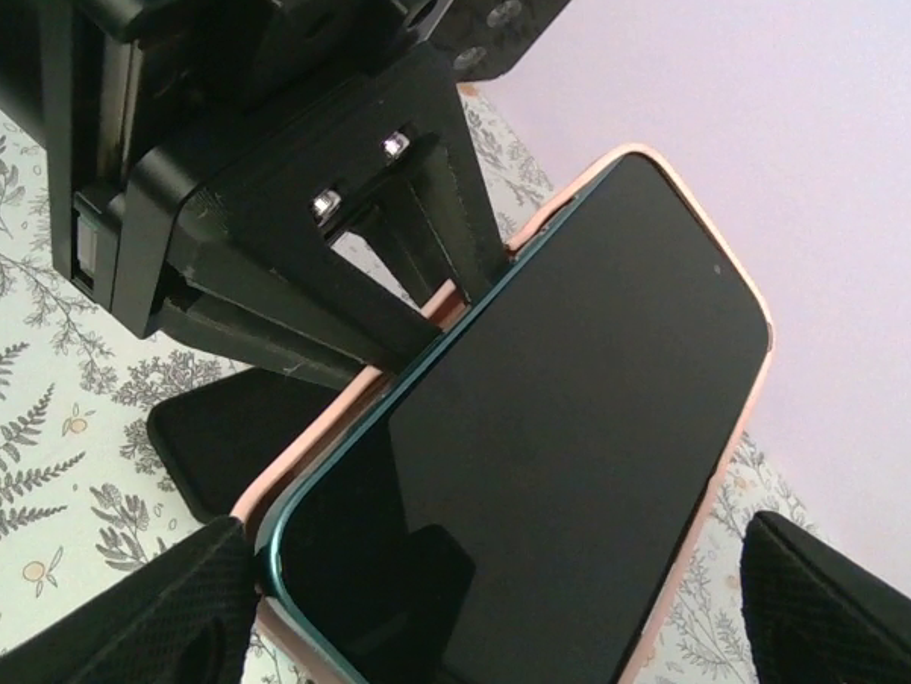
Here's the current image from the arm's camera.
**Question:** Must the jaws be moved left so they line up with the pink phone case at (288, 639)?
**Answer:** yes

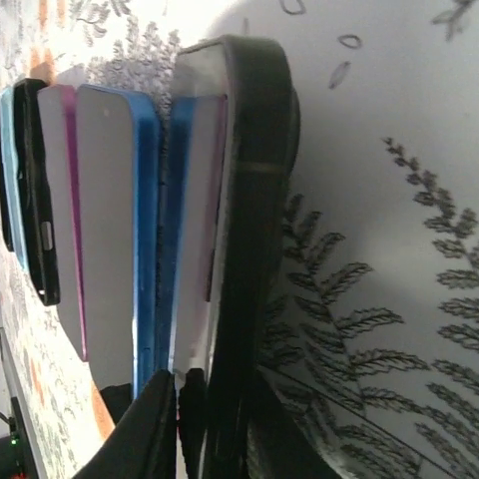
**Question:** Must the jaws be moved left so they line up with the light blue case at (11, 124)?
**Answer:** yes

